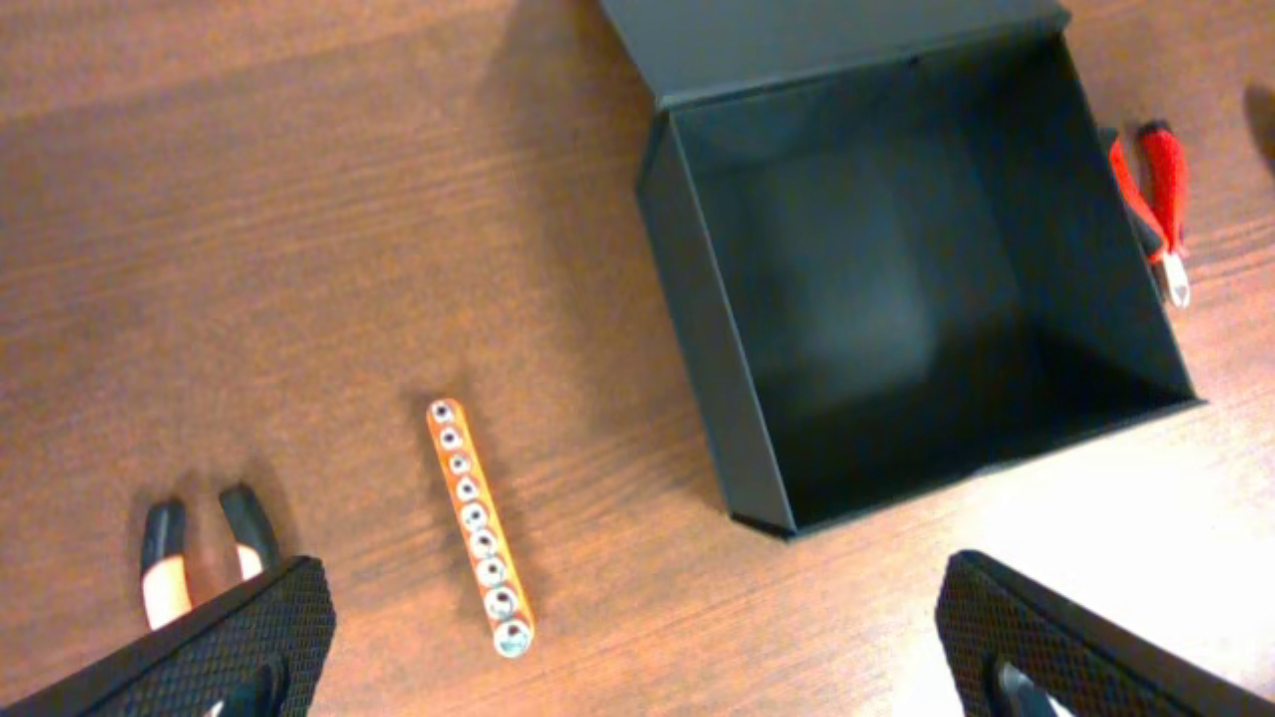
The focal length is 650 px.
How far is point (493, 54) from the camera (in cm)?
34.5
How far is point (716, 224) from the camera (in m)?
0.345
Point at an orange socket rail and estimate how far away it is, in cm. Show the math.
Location: (507, 606)
Edges: (443, 399), (521, 654)
Size in pixels = sqrt((521 - 443)^2 + (654 - 399)^2) = 267 px
True size ≈ 12.0 cm
Distance from the camera = focal length * true size / size in pixels = 650 * 12.0 / 267 = 29.2 cm
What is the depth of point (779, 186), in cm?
35.3
